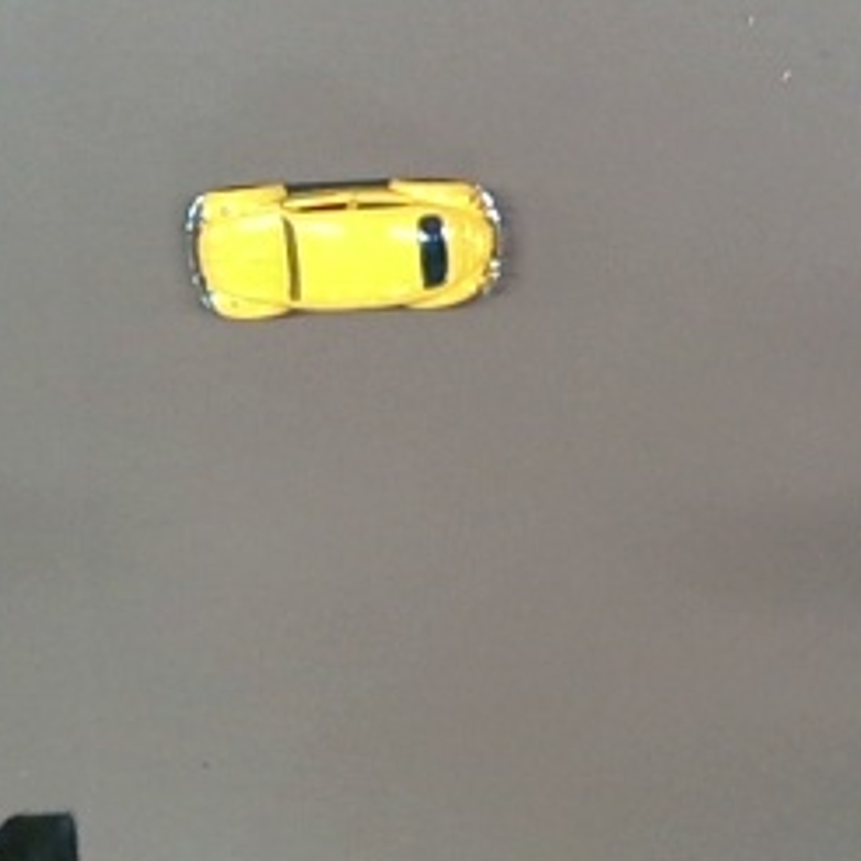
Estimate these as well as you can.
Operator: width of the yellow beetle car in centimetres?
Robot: From the image, the width of the yellow beetle car is estimated at 4.5 centimetres.
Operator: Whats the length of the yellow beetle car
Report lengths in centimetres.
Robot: The longest measurement of the yellow beetle car is around 11.1 centimetres.
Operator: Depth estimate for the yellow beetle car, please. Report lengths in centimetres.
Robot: Along the camera's viewing axis, the yellow beetle car is 47.2 centimetres out.
